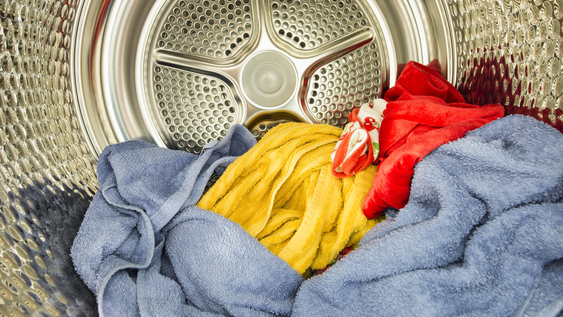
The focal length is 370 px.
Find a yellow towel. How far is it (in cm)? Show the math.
Position in the image: (294, 195)
Opposite edges: (229, 166), (368, 229)
Size in pixels = sqrt((368 - 229)^2 + (229 - 166)^2) = 153 px
Actual size: about 20.5 cm
Distance from the camera = focal length * actual size / size in pixels = 370 * 20.5 / 153 = 49.6 cm
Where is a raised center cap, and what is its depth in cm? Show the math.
Position in the image: (269, 79)
Opposite edges: (268, 106), (269, 51)
Size in pixels = sqrt((269 - 268)^2 + (106 - 51)^2) = 55 px
Actual size: about 9.9 cm
Distance from the camera = focal length * actual size / size in pixels = 370 * 9.9 / 55 = 66.6 cm
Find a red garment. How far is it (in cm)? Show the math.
Position in the image: (417, 131)
Opposite edges: (363, 212), (449, 83)
Size in pixels = sqrt((449 - 363)^2 + (212 - 83)^2) = 155 px
Actual size: about 18.6 cm
Distance from the camera = focal length * actual size / size in pixels = 370 * 18.6 / 155 = 44.4 cm
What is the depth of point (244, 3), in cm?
64.0
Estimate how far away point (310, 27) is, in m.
0.652
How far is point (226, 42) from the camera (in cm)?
65.0
